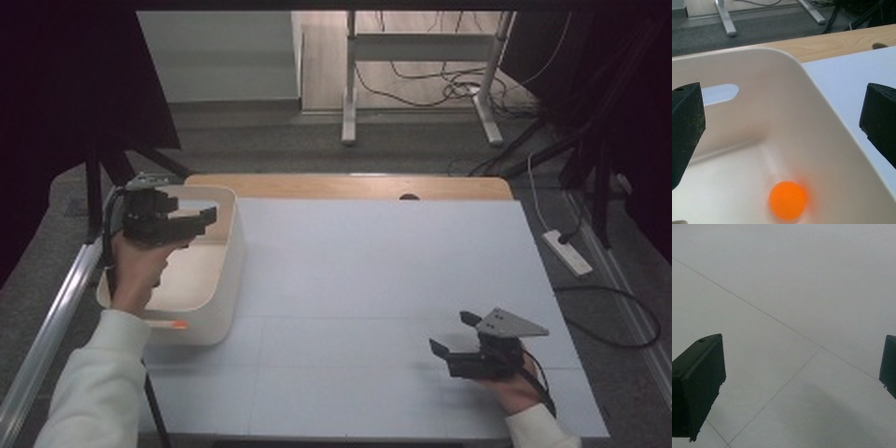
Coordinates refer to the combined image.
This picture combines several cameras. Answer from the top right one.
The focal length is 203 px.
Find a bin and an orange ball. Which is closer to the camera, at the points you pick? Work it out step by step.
Bin: at (832, 154), depth ~ 15.8 cm
Orange ball: at (787, 200), depth ~ 22.9 cm
Depths: 15.8 < 22.9
Answer: bin
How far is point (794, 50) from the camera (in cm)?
45.4
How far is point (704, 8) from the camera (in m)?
1.734
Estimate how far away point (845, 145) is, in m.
0.141
